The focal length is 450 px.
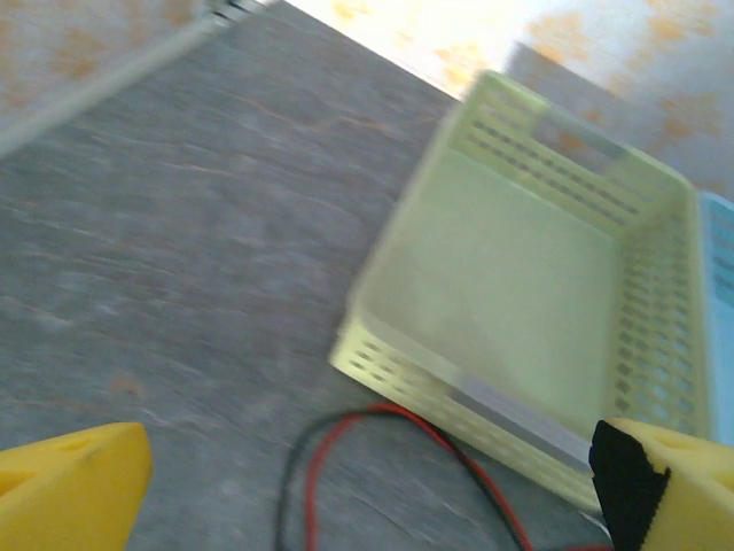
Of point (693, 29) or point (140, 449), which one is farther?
point (693, 29)

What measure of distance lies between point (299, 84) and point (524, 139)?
0.218 m

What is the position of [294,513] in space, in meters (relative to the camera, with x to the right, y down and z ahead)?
(-0.036, 0.126, 0.238)

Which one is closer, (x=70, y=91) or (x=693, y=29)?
(x=693, y=29)

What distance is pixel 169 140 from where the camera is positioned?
349 mm

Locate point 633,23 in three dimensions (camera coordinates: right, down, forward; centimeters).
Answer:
(23.9, -22.2, 39.3)

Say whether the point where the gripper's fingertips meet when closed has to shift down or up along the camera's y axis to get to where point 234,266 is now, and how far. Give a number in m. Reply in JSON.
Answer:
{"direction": "up", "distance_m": 0.041}

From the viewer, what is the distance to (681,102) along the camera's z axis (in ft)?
1.371

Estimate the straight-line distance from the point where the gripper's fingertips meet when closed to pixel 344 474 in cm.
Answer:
18.1

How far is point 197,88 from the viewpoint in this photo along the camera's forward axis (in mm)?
390

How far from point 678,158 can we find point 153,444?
0.524m

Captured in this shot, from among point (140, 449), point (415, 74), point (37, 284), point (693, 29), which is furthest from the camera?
point (415, 74)

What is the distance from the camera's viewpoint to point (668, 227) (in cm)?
37.6

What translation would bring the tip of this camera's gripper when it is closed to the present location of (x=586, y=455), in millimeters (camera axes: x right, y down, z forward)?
(106, 50, 120)

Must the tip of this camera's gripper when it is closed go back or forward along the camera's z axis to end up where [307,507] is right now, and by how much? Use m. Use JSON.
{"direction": "forward", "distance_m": 0.148}

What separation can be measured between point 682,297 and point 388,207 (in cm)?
22.7

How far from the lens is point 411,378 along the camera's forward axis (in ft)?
0.816

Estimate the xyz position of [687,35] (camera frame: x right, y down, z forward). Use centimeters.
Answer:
(27.9, -20.7, 38.3)

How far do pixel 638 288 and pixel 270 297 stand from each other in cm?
29.6

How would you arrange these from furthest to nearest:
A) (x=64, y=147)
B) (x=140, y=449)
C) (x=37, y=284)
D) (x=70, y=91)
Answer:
(x=70, y=91) > (x=64, y=147) > (x=37, y=284) > (x=140, y=449)

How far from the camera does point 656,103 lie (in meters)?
0.427

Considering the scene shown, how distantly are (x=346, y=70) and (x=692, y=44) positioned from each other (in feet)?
1.024

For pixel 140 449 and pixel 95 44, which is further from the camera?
pixel 95 44

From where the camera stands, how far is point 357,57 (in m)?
0.488

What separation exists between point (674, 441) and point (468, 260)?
0.964ft

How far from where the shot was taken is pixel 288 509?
0.783 ft

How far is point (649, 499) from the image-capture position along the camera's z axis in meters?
0.074
